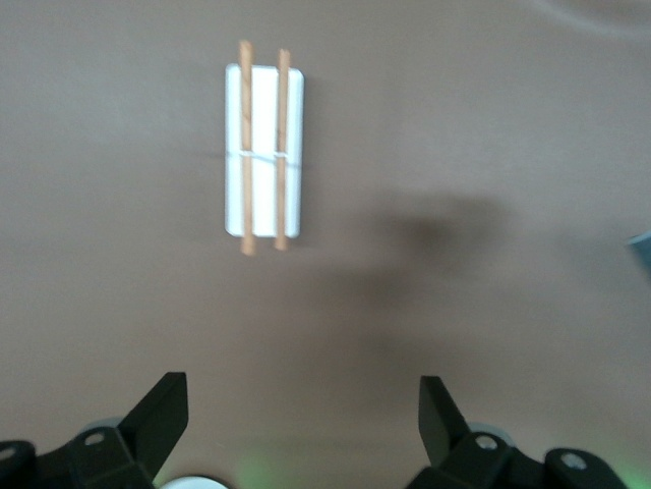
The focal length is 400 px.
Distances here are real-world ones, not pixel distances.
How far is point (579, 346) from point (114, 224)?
0.824 m

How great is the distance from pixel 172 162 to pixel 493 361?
634 millimetres

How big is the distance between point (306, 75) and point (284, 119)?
127 millimetres

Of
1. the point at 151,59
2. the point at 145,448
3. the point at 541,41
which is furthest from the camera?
the point at 541,41

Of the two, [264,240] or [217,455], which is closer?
[264,240]

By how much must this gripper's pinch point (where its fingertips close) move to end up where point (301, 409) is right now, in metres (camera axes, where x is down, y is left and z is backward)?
(0.215, 0.037, -0.518)

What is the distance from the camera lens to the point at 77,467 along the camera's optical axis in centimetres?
9.8

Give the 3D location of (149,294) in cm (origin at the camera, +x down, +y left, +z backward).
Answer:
(7.1, 27.8, -60.8)

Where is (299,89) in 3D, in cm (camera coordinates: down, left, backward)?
(-22.8, 4.2, -56.2)

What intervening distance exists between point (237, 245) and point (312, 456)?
408 millimetres

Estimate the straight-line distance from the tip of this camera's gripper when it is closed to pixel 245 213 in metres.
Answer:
0.340

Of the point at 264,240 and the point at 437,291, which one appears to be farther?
the point at 437,291

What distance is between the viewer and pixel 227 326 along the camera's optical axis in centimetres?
63.4

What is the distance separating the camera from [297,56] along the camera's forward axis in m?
0.560

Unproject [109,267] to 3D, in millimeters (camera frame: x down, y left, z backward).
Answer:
(28, 331, -592)

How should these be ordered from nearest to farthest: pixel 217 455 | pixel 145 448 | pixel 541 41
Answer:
pixel 145 448 < pixel 541 41 < pixel 217 455

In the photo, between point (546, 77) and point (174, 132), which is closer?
point (174, 132)

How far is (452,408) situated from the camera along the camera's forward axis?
0.123m

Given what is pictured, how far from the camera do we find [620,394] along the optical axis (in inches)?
29.95

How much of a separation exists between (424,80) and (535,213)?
0.287 metres

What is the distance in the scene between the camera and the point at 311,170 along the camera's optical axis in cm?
59.7

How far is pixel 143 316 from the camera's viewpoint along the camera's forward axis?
61.4 centimetres

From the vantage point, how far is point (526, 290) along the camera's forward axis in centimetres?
68.6

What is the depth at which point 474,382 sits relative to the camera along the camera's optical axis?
713mm

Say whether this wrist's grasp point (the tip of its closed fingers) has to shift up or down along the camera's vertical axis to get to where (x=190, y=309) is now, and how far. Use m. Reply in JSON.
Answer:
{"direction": "down", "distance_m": 0.033}

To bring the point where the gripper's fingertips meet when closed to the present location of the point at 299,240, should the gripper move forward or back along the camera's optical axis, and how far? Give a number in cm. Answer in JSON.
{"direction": "forward", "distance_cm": 45.4}

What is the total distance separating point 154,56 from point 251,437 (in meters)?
0.619
